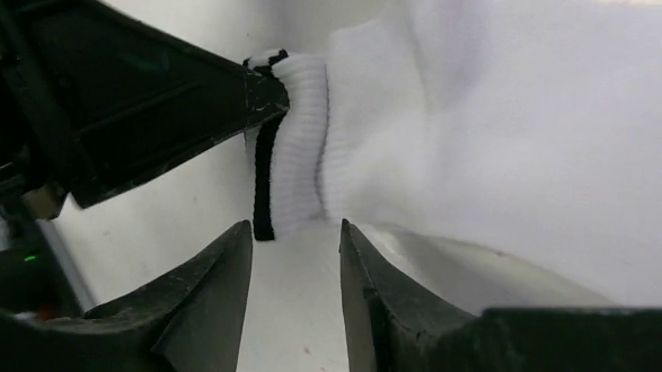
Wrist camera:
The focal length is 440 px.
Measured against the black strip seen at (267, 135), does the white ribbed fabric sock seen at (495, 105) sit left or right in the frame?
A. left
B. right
B

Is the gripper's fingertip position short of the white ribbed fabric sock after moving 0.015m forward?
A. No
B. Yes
B

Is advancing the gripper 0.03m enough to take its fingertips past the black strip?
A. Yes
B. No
B

